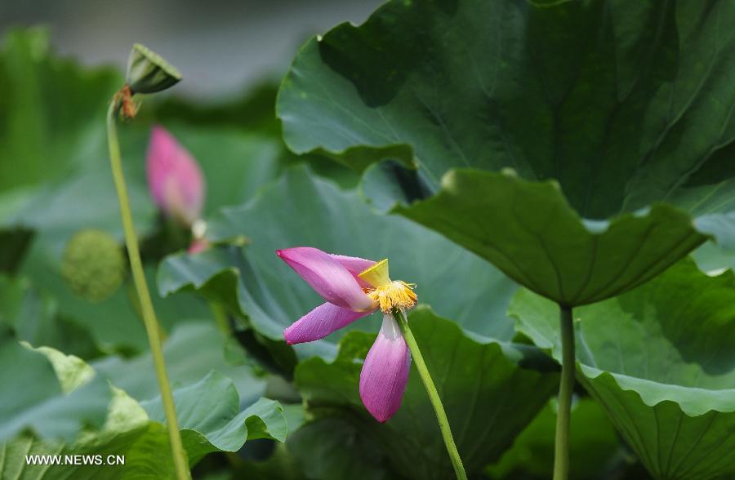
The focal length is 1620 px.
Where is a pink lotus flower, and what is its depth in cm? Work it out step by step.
Location: (351, 305)
Opposite edges: (315, 248), (400, 403)
Size in the image = sqrt((400 - 315)^2 + (403 - 248)^2) = 177 px
Actual size: about 14.3 cm
Depth = focal length * actual size / size in the image = 1620 * 14.3 / 177 = 130.9 cm
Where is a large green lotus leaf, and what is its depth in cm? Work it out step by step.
Location: (342, 235)
Opposite edges: (166, 260), (514, 284)
Size in the image = sqrt((514 - 166)^2 + (284 - 260)^2) = 349 px
Actual size: about 40.5 cm
Depth = focal length * actual size / size in the image = 1620 * 40.5 / 349 = 188.0 cm
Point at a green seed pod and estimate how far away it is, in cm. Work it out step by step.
Location: (93, 264)
Opposite edges: (86, 229), (100, 300)
Size in the image = sqrt((100 - 86)^2 + (300 - 229)^2) = 72 px
Actual size: about 10.1 cm
Depth = focal length * actual size / size in the image = 1620 * 10.1 / 72 = 227.2 cm
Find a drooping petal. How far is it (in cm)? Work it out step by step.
Location: (385, 371)
Opposite edges: (379, 421), (392, 315)
Size in the image = sqrt((392 - 379)^2 + (421 - 315)^2) = 107 px
Actual size: about 8.6 cm
Depth = focal length * actual size / size in the image = 1620 * 8.6 / 107 = 130.2 cm
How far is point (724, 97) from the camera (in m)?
1.541
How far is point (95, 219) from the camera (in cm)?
272.5
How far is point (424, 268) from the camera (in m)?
1.892
